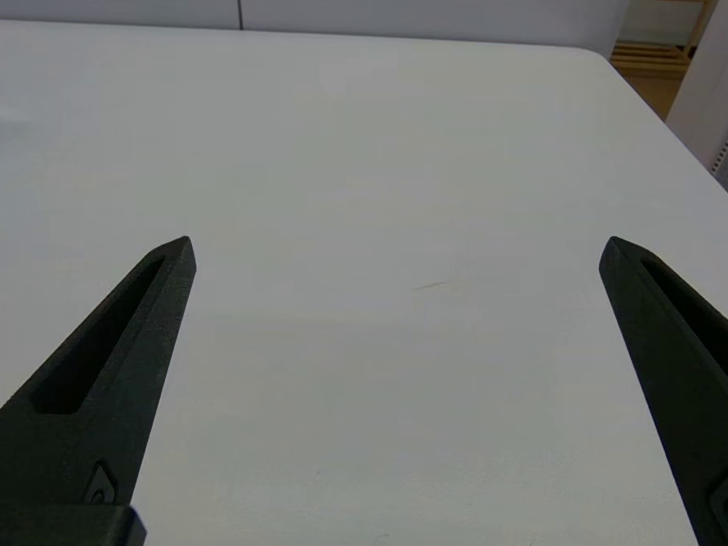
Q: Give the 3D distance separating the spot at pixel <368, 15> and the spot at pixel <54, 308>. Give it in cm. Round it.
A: around 45 centimeters
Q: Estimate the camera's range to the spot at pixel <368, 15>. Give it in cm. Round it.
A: around 58 centimeters
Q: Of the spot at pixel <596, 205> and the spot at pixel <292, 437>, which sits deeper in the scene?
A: the spot at pixel <596, 205>
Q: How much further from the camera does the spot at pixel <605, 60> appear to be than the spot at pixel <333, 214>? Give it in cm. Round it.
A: around 22 centimeters
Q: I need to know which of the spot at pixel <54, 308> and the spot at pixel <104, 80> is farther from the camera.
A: the spot at pixel <104, 80>
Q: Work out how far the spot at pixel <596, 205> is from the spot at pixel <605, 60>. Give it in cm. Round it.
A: around 28 centimeters
